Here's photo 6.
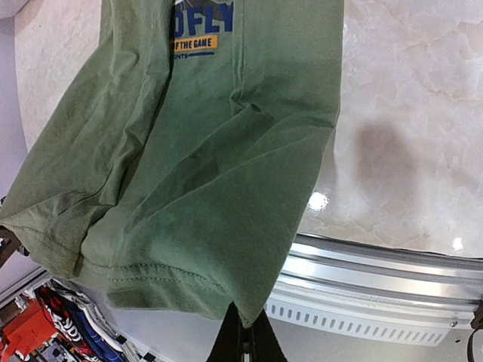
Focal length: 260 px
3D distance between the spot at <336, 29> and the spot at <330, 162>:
10.8 cm.
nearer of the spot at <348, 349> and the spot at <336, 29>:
The spot at <336, 29>.
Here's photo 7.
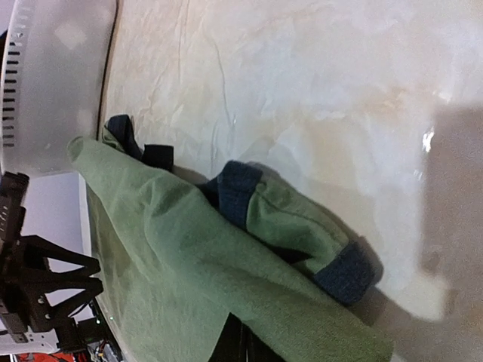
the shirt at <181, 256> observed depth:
11.2 cm.
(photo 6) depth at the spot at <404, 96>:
16.1 cm.
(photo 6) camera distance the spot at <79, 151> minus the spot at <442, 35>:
11.0 cm.
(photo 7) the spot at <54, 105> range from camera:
26.6 cm.
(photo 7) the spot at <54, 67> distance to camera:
24.7 cm.
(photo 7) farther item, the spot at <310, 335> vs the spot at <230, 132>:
The spot at <230, 132>.
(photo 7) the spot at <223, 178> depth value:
11.1 cm.
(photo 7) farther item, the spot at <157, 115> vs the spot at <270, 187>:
The spot at <157, 115>.
